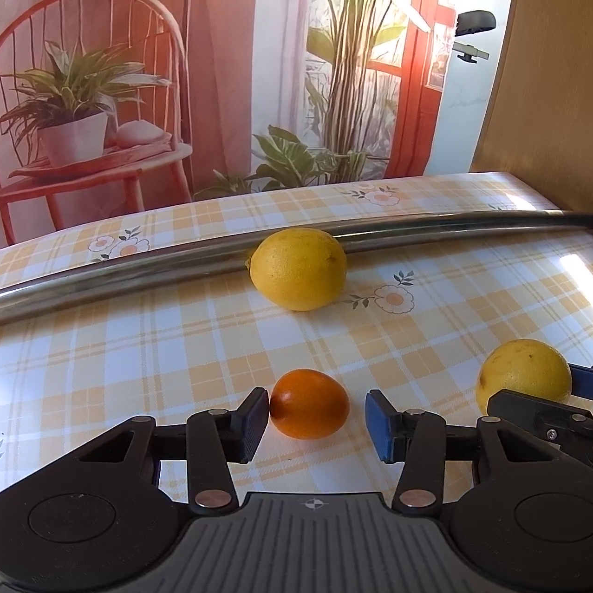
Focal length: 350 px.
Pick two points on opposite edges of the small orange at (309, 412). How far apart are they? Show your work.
Physical span ≈ 3.5 cm
Opposite edges: (309, 369), (309, 440)
Apparent span = 440 − 369 = 71 px
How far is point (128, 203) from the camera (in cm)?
57.8
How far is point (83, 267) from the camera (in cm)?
21.4
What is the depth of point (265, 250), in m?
0.211
